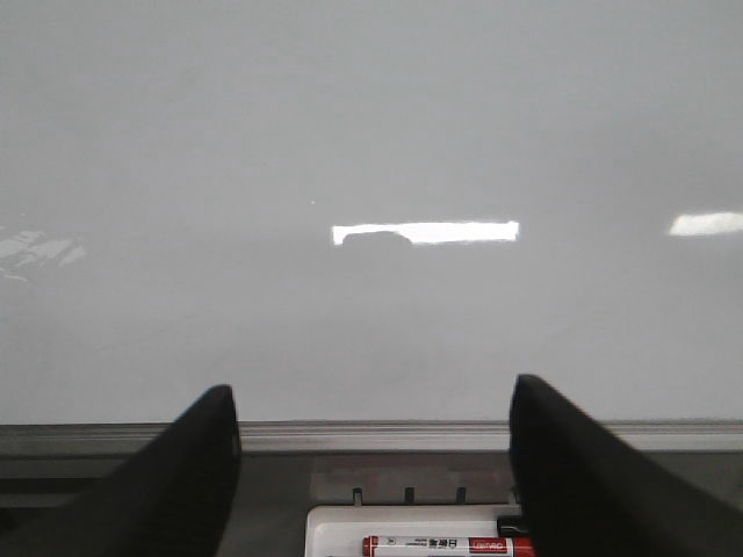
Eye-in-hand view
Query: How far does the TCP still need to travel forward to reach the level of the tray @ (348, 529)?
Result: Roughly 24.0 cm ahead of the tips.
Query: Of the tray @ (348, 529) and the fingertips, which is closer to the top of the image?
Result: The fingertips are nearer the top of the image than the tray @ (348, 529).
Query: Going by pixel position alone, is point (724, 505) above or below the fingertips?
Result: In the image, point (724, 505) is below the fingertips.
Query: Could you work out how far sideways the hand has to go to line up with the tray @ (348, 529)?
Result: 1.8 cm to the left, roughly.
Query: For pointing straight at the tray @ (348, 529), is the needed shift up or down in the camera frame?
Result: Shift down, then it points at the tray @ (348, 529).
